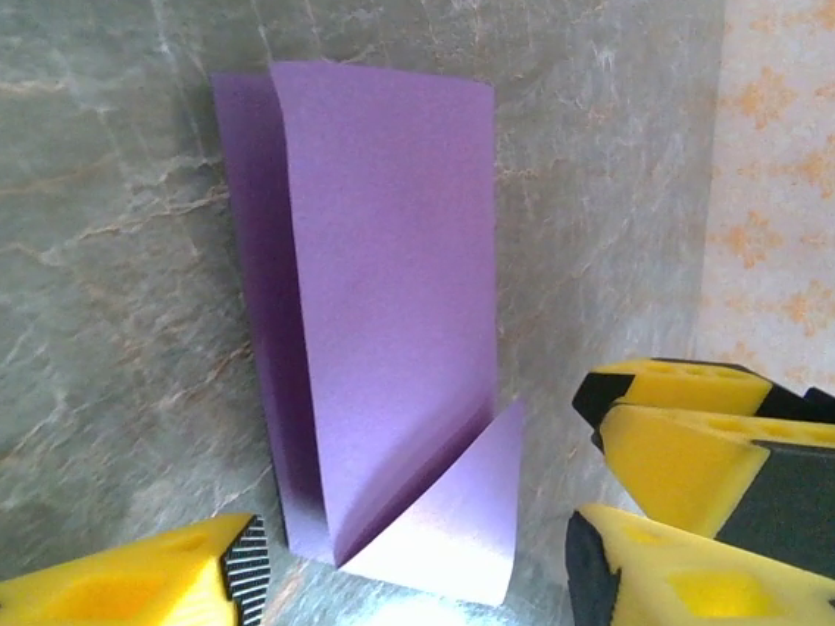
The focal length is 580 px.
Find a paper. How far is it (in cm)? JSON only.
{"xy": [380, 293], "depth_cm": 12.4}
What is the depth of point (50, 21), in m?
0.079
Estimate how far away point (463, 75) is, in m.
0.168
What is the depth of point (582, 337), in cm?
28.3
